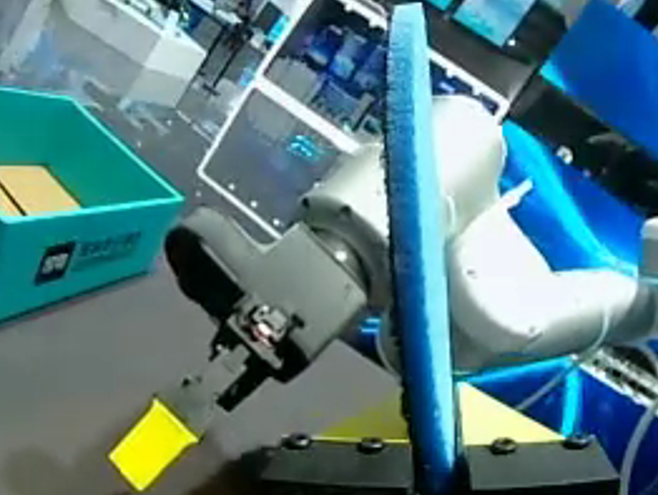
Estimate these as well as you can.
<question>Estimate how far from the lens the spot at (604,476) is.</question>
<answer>About 0.07 m</answer>
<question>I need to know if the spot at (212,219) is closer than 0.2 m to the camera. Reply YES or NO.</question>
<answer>NO</answer>
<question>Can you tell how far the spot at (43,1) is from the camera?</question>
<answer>About 4.41 m</answer>
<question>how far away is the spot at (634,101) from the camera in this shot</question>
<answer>About 1.90 m</answer>
